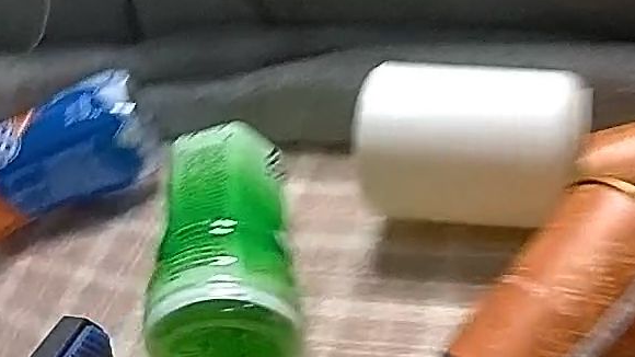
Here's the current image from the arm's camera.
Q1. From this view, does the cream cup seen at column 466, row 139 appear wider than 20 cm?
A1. nope

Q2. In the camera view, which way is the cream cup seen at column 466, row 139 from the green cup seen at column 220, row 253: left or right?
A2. right

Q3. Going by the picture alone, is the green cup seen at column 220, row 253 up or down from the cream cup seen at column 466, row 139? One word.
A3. down

